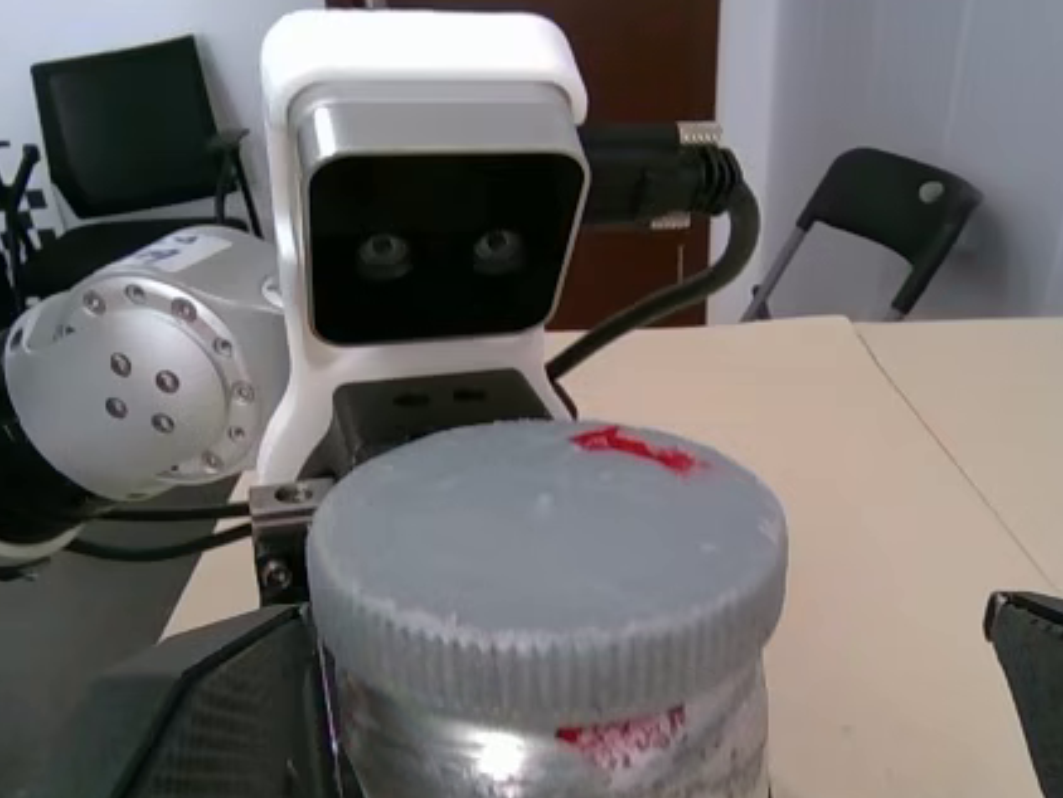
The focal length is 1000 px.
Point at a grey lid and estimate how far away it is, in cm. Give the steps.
Position in the image: (562, 572)
Edges: (311, 573), (784, 573)
Size in the image = 784 - 311 = 473 px
True size ≈ 4.5 cm
Depth = focal length * true size / size in the image = 1000 * 4.5 / 473 = 9.5 cm
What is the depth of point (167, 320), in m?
0.230
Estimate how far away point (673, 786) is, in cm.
9.0
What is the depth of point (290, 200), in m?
0.147
